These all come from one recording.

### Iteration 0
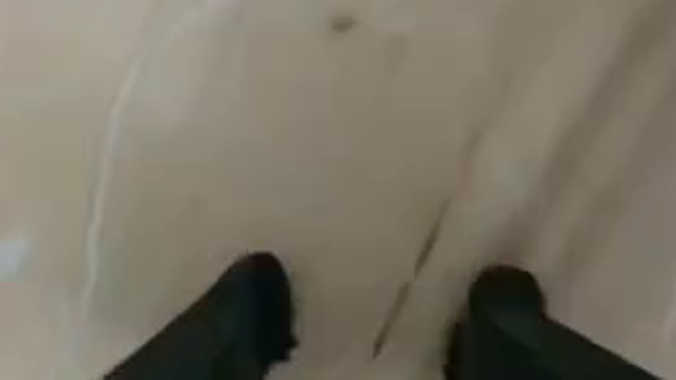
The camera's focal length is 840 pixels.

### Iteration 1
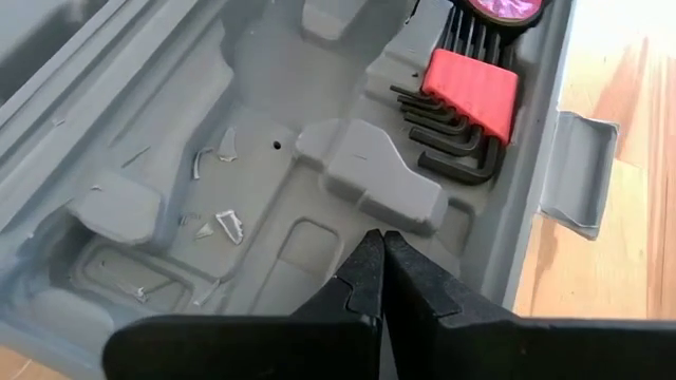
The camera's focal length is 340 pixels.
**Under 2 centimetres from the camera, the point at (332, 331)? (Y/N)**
N


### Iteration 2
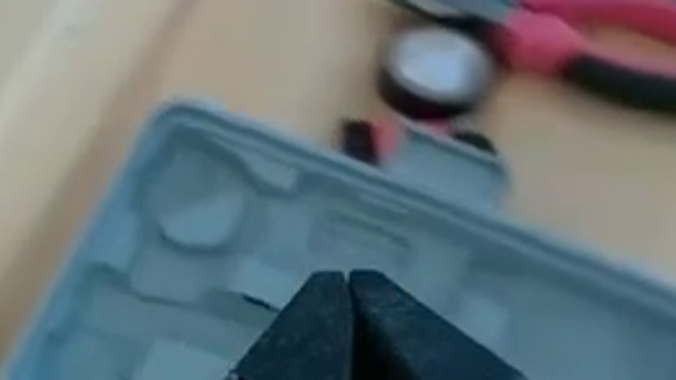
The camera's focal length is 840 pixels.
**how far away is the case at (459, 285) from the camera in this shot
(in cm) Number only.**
29.3

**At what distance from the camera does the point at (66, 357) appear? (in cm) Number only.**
26.3

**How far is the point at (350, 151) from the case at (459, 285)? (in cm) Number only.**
6.4

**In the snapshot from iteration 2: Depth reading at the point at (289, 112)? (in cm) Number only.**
32.5

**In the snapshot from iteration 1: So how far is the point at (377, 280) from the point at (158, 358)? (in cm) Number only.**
4.7

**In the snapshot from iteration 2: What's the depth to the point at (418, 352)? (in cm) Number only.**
8.3

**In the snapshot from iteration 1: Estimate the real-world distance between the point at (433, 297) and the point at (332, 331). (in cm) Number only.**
3.6

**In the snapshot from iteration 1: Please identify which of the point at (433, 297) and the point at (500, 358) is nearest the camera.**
point at (500, 358)

